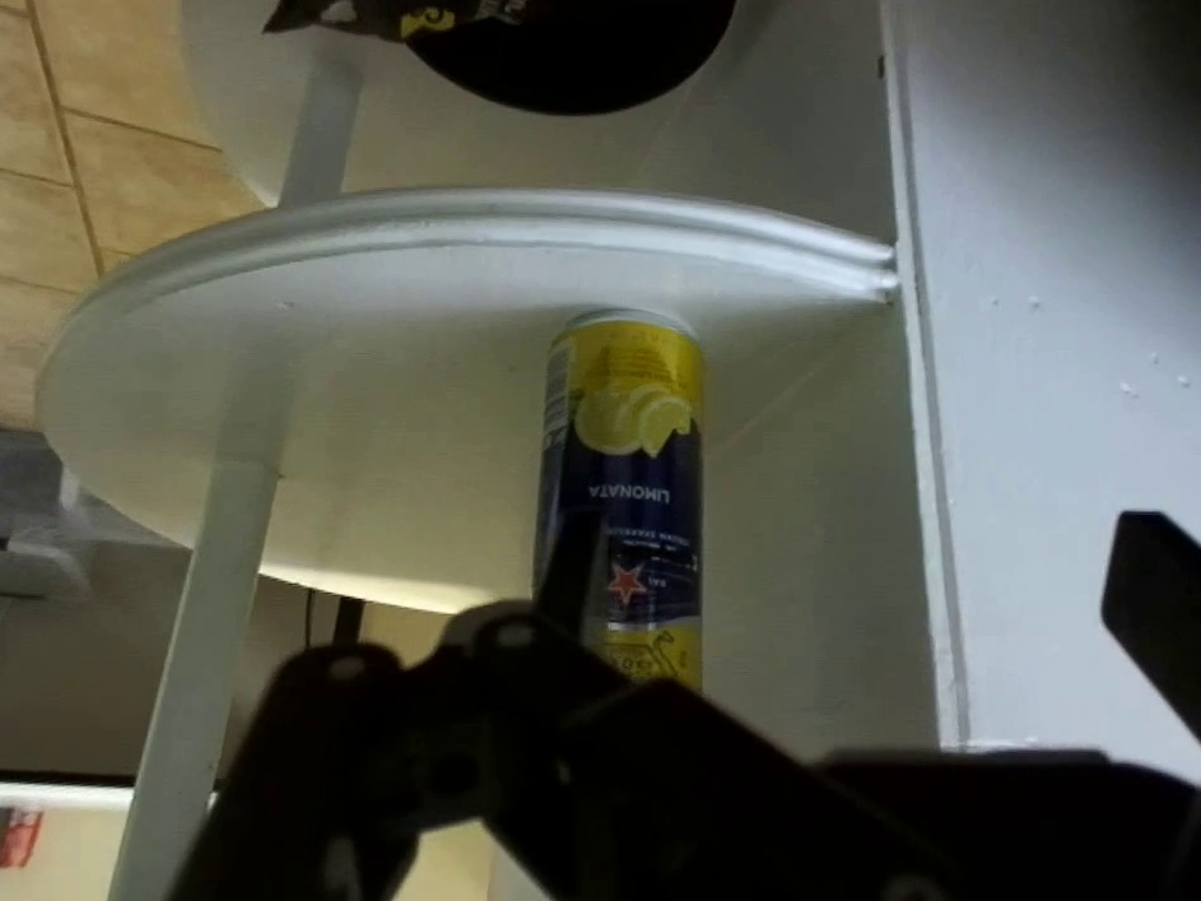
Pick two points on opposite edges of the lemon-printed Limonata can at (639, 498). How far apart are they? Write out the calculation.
Real span ≈ 5.4 cm
Endpoints: (540, 498), (701, 499)
Span in the image = sqrt((701 - 540)^2 + (499 - 498)^2) = 161 px
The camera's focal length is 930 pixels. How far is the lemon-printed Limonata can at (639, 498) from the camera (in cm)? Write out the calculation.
Distance from the camera = focal length * real span / span in the image = 930 * 5.4 / 161 = 31.2 cm
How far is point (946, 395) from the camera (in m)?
0.309
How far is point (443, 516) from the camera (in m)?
0.541
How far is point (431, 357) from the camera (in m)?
0.371
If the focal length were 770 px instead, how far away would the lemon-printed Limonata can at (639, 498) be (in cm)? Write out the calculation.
Distance from the camera = focal length * real span / span in the image = 770 * 5.4 / 161 = 25.8 cm
